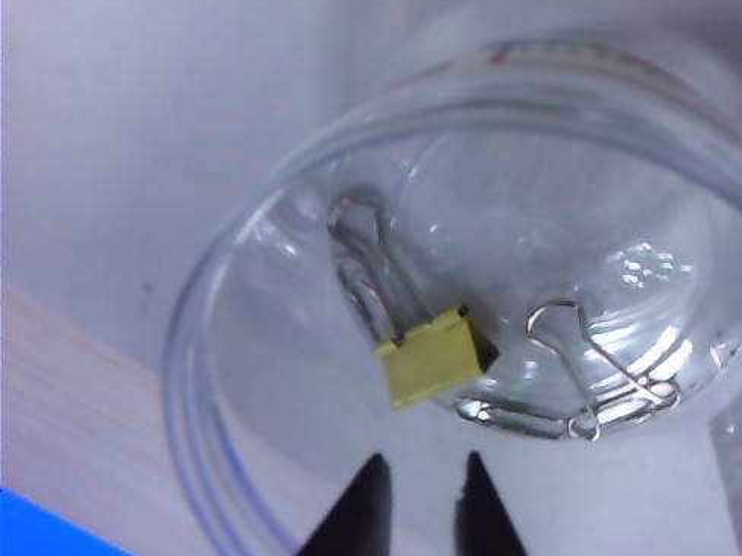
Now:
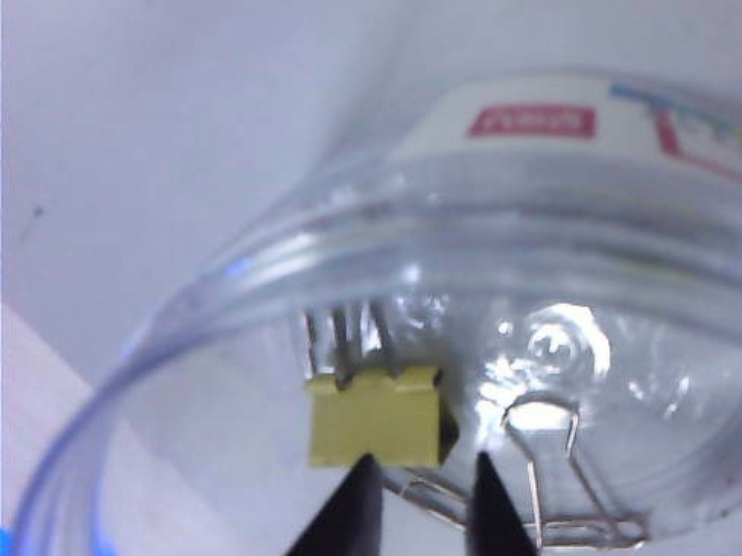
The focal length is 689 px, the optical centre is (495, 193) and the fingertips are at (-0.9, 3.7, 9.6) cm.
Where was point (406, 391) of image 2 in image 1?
[443, 327]
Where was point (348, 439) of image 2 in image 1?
[416, 380]
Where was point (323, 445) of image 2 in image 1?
[399, 391]
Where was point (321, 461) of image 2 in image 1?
[400, 403]
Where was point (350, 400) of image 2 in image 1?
[407, 351]
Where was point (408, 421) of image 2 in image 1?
[453, 350]
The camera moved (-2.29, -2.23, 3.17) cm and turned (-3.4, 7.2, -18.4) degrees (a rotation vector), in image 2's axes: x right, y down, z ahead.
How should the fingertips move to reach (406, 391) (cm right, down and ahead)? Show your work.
In image 1: (443, 327)
Lens distortion: small
Corrected for the turn = (443, 327) rotated by (3.4, -7.2, 18.4) degrees = (323, 251)
Parallax in y = 251 − 391 = -140 px
Pixels from centre = 251 − 193 = 58 px
Depth = (focal length × move down − pixels from centre × move ahead) / parallax = (689 × (-2.23) − 58 × 3.17) / (-140) = (-1536.47 − 183.86) / (-140) = -1720.33 / (-140) = 12.3 cm
Right of the camera = (x − centre x) × depth / focal length = (406 − 495) × 12.3 / 689 = -1.6 cm
Down from the camera = (y − centre y) × depth / focal length = (391 − 193) × 12.3 / 689 = 3.5 cm
From the fingertips = (right, down, depth) − fingertips = (-1.6, 3.5, 12.3) − (-0.9, 3.7, 9.6) = (-0.7, -0.2, 2.7) cm
Would closing now pinch that exact spot? no
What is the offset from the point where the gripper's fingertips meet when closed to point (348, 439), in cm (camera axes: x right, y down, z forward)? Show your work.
In image 1: (416, 380)
Lens distortion: small
Corrected for the turn = (416, 380) rotated by (3.4, -7.2, 18.4) degrees = (280, 293)
Parallax in y = 293 − 439 = -146 px
Pixels from centre = 293 − 193 = 100 px
Depth = (focal length × move down − pixels from centre × move ahead) / parallax = (689 × (-2.23) − 100 × 3.17) / (-146) = (-1536.47 − 317) / (-146) = -1853.47 / (-146) = 12.7 cm
Right of the camera = (x − centre x) × depth / focal length = (348 − 495) × 12.7 / 689 = -2.7 cm
Down from the camera = (y − centre y) × depth / focal length = (439 − 193) × 12.7 / 689 = 4.5 cm
From the fingertips = (right, down, depth) − fingertips = (-2.7, 4.5, 12.7) − (-0.9, 3.7, 9.6) = (-1.8, 0.8, 3.1) cm
Would closing now pinch that exact spot? no
